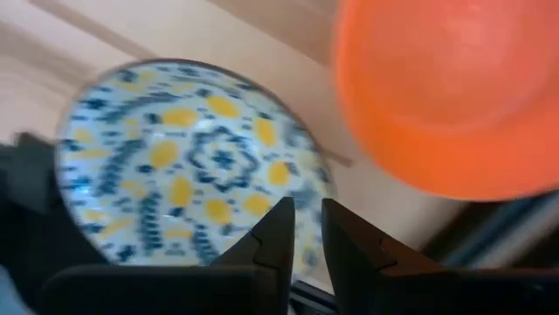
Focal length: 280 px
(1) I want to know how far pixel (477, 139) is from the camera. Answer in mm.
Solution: 139 mm
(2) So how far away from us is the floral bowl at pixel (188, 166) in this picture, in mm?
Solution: 161 mm
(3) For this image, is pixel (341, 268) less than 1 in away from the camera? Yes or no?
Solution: no
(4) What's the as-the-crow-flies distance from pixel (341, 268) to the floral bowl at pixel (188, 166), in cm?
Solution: 11 cm
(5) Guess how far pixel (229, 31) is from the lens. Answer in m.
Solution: 0.14 m
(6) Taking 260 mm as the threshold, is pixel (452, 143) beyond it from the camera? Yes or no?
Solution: no
